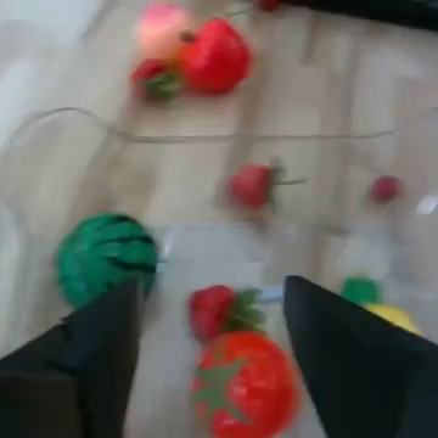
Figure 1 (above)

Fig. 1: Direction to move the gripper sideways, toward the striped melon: left.
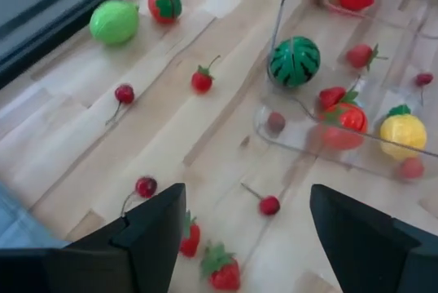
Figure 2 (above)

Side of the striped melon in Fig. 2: right.
